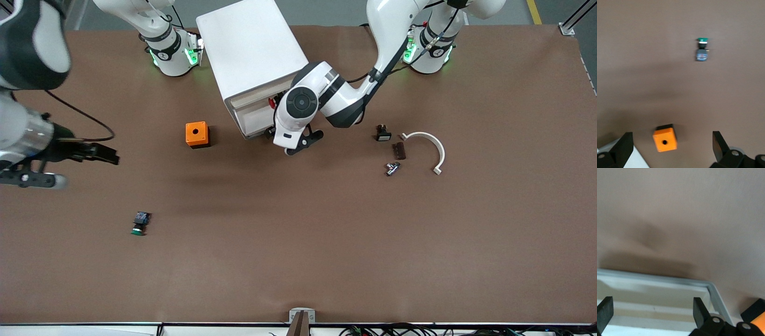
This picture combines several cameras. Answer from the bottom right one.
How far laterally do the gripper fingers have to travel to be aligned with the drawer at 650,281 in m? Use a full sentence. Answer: Centering the tool tip on the drawer at 650,281 calls for a sideways translation of 0.015 m to the left.
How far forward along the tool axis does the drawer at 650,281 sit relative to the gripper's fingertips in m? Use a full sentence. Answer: The along-axis distance from the fingertips to the drawer at 650,281 works out to 0.123 m.
